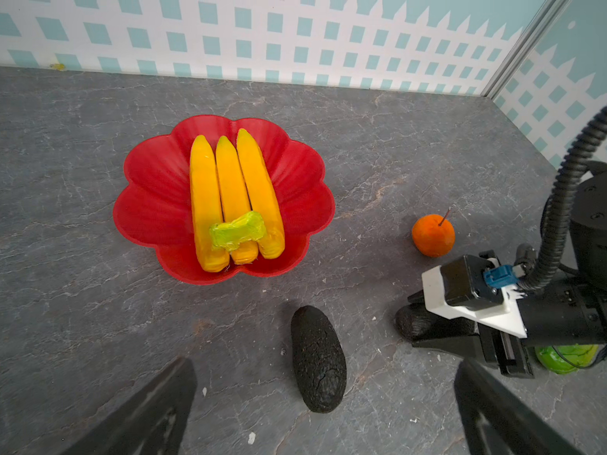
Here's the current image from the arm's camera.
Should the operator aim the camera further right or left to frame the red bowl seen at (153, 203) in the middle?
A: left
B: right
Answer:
A
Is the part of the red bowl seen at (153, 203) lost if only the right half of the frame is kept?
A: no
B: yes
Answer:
B
